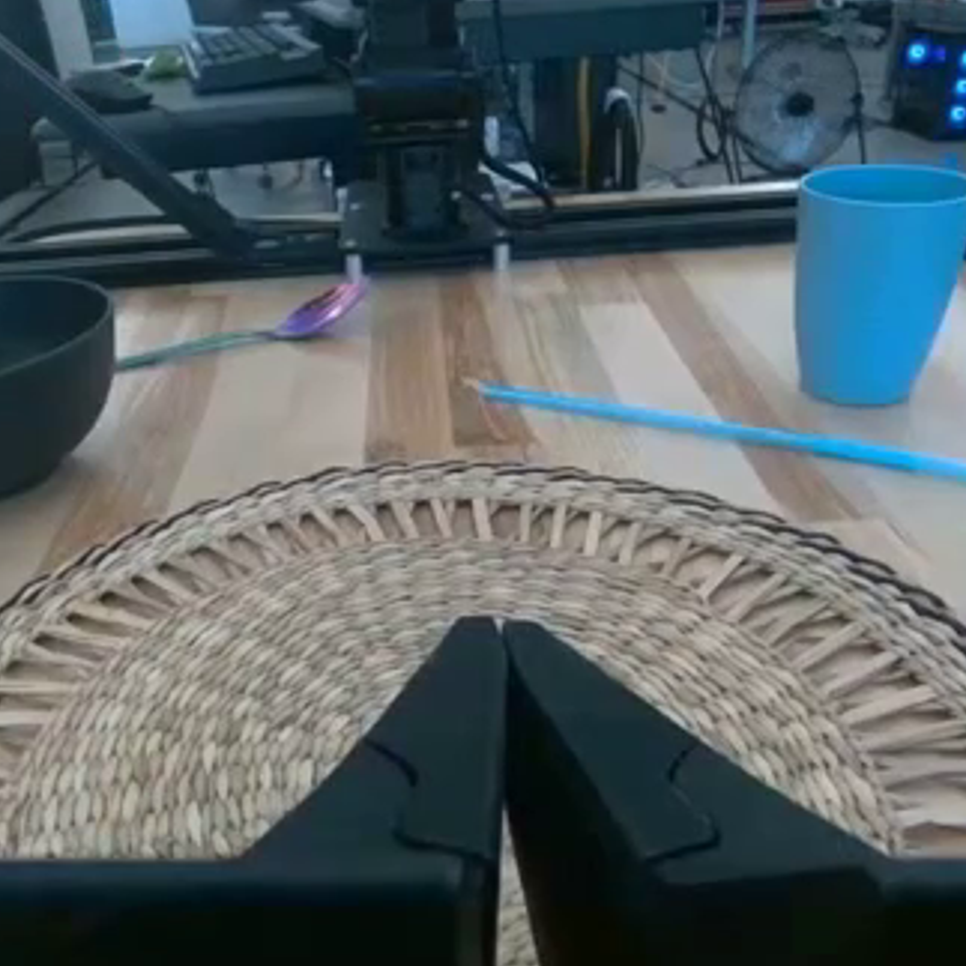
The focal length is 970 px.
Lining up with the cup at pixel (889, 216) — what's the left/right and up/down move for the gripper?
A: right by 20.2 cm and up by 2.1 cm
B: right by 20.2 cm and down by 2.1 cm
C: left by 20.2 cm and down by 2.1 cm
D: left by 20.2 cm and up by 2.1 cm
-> A
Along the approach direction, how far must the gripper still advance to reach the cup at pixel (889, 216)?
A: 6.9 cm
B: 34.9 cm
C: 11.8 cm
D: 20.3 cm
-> B
